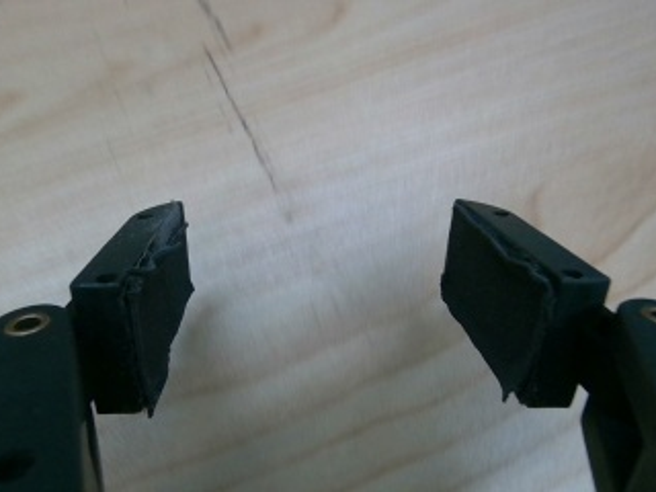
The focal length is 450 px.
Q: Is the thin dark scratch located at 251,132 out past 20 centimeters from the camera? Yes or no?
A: No
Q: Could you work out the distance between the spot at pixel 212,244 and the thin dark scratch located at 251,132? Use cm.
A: In the real scene, the spot at pixel 212,244 and the thin dark scratch located at 251,132 are separated by 4.1 centimeters, point to point.
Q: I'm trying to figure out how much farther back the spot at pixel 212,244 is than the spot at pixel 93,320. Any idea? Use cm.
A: The depth of the spot at pixel 212,244 minus the depth of the spot at pixel 93,320 comes out to 5.4 centimeters.
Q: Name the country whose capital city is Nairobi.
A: Nairobi is the capital of Kenya.
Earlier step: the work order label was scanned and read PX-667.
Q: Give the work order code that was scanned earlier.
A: PX-667
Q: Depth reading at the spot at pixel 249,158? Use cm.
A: The spot at pixel 249,158 appears at a camera distance of 13.5 centimeters.
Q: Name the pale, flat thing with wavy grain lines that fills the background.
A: A wooden surface
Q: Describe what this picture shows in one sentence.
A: Two black gripper fingers with dark, frayed pads are held apart above a light wooden surface marked with dark scratches.
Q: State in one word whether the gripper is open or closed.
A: Open
